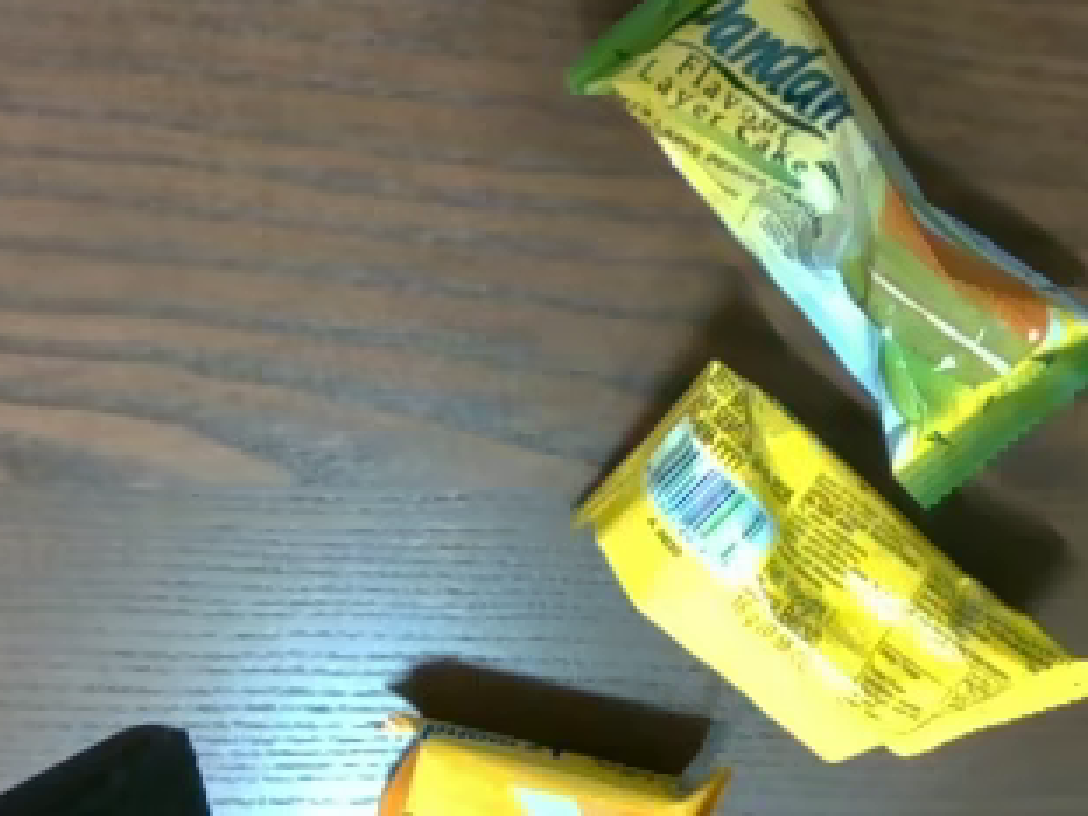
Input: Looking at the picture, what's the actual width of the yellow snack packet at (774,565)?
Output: Around 4.9 cm, I'd say.
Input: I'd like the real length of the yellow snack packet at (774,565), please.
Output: Approximately 9.4 cm.
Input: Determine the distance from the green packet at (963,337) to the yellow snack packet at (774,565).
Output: Straight line: 5.9 cm.
